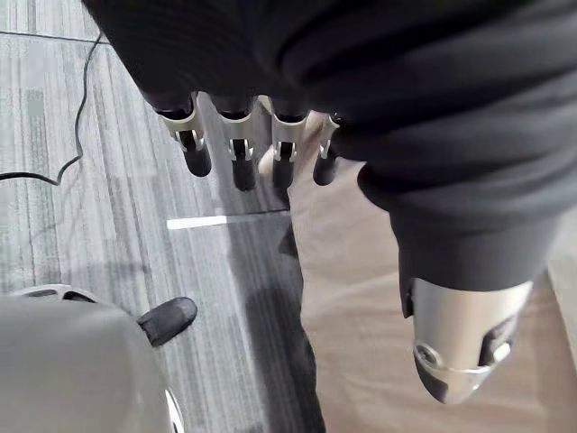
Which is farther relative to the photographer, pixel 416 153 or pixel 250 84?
pixel 250 84

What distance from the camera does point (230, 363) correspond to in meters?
0.633

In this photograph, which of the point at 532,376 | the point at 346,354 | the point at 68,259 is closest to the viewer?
the point at 532,376

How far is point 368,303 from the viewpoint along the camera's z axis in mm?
391

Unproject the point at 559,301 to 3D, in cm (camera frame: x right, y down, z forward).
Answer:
(22.0, 6.4, 22.6)

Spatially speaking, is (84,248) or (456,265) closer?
(456,265)

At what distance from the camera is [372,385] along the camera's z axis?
39.1cm

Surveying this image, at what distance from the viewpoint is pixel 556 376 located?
0.227 metres

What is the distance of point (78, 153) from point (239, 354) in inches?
23.55

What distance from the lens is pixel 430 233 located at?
6.2cm

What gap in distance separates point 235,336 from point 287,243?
10.73 inches

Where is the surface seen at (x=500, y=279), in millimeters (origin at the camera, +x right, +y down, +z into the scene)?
(46, 12, 61)

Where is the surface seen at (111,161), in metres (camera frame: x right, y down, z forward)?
(-0.442, -0.152, 0.655)

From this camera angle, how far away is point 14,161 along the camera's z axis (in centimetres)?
58.2

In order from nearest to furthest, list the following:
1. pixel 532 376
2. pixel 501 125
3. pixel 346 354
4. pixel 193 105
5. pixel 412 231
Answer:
pixel 501 125, pixel 412 231, pixel 193 105, pixel 532 376, pixel 346 354

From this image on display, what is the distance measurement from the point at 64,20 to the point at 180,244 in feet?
2.173

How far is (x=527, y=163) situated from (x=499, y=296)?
33mm

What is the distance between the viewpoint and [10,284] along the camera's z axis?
526 millimetres

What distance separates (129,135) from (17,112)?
226 mm

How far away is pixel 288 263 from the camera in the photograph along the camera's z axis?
29.61 inches

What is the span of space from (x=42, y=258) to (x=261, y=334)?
49.1 cm

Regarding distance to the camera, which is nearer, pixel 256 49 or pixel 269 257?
pixel 256 49

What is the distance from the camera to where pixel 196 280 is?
653mm
